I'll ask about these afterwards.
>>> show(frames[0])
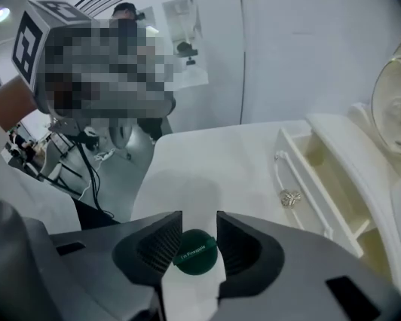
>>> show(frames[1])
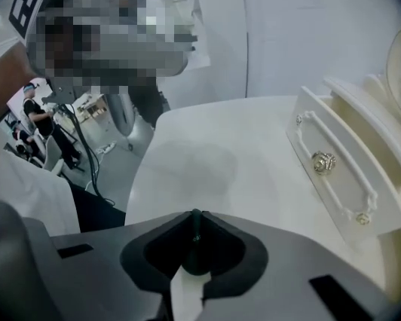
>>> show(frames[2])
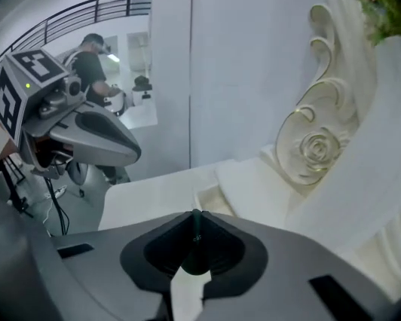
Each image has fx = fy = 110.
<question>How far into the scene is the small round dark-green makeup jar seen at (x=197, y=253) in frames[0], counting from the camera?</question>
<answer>roughly 10.5 cm</answer>
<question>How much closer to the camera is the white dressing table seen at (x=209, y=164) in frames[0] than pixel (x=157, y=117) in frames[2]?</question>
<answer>55.5 cm</answer>
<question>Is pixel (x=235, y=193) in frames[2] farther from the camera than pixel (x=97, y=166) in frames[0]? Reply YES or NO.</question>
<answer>NO</answer>
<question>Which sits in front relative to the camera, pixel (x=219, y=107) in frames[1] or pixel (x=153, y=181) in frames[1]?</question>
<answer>pixel (x=153, y=181) in frames[1]</answer>
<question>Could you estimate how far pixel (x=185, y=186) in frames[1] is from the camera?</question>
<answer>roughly 13.6 cm</answer>
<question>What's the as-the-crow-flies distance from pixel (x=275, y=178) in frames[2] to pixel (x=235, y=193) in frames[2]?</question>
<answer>roughly 10.4 cm</answer>
